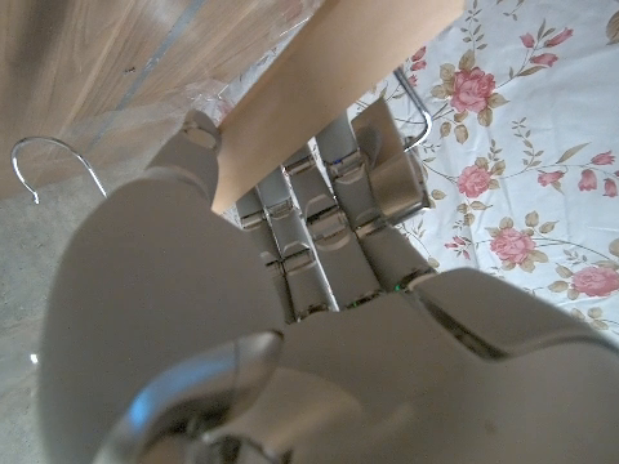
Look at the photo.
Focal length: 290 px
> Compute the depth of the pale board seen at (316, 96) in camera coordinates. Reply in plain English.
The depth of the pale board seen at (316, 96) is 10.8 cm.
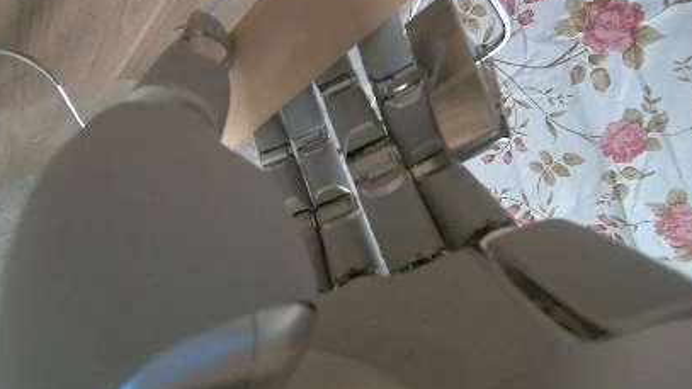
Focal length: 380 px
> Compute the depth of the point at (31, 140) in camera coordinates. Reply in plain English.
The depth of the point at (31, 140) is 52.4 cm.
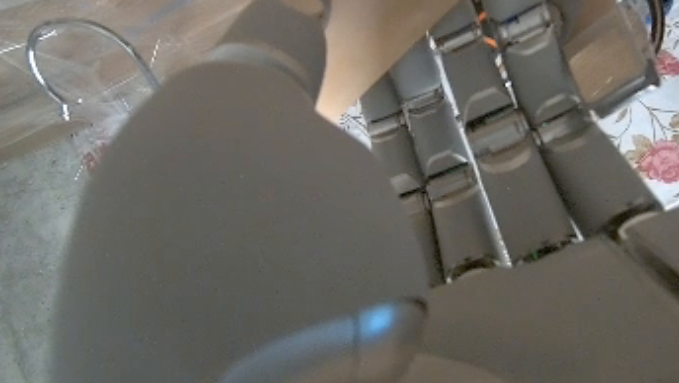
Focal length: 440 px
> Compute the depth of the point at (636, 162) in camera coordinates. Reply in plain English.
The depth of the point at (636, 162) is 54.9 cm.
